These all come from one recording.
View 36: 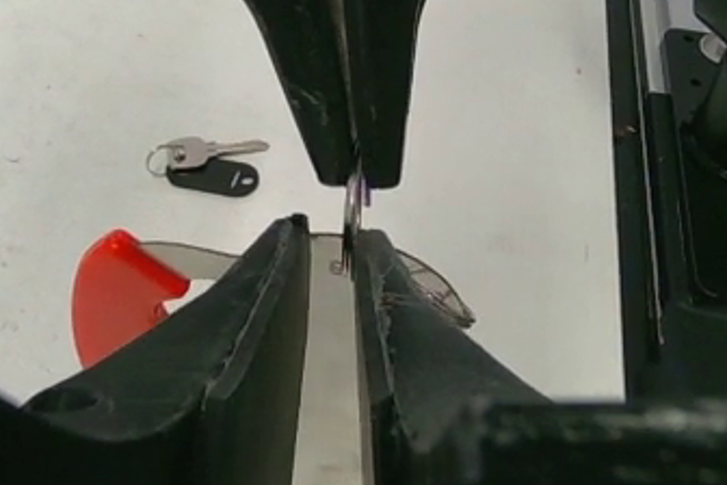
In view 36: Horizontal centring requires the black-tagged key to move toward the right.
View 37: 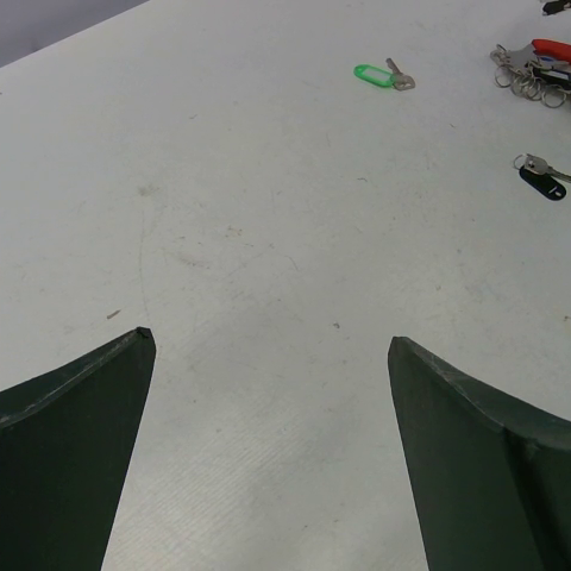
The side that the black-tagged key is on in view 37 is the right.
